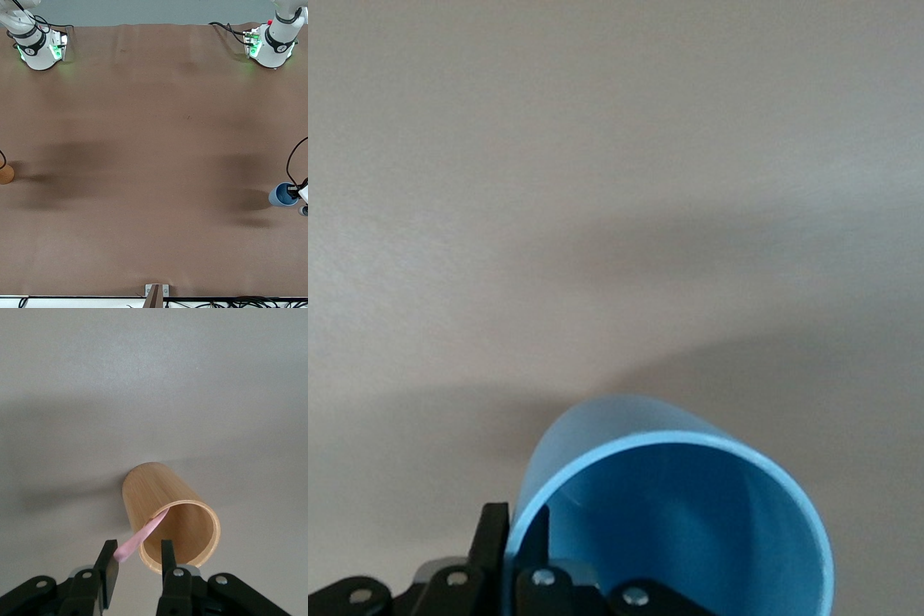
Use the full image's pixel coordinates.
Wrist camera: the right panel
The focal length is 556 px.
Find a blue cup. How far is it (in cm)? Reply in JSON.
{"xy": [687, 538], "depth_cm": 20.2}
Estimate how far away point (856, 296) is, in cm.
25.6
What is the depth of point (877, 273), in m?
0.26
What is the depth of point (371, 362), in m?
0.26
